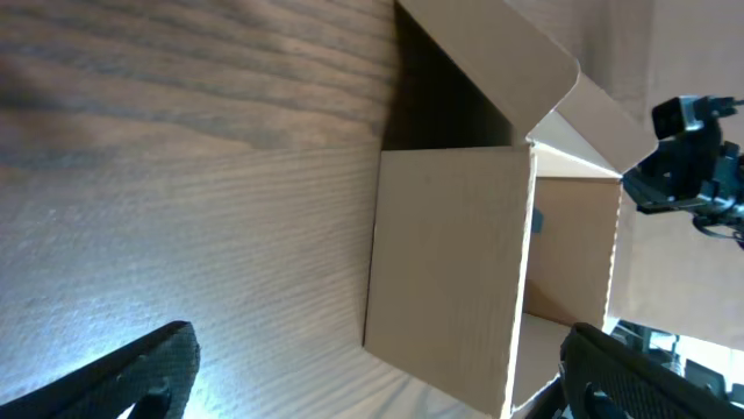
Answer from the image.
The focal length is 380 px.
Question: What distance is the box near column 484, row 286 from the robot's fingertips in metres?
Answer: It measures 0.112 meters.

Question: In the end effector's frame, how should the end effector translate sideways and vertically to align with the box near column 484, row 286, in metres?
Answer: Move 0.056 meters to the right and 0.047 meters down.

